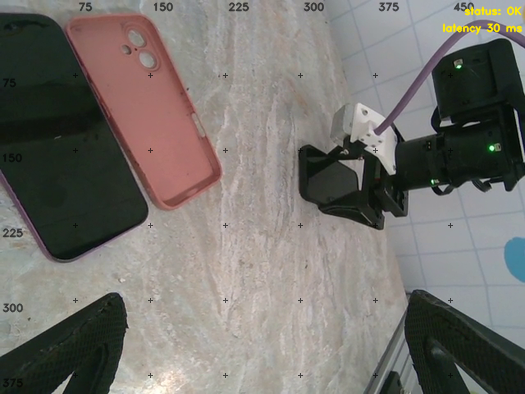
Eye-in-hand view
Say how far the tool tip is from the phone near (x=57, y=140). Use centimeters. 17.6
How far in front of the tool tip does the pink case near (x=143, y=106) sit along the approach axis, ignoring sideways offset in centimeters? 18.9
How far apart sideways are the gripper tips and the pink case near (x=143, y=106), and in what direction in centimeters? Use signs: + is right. -9.6
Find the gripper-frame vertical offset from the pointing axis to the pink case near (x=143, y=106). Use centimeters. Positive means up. +2.1
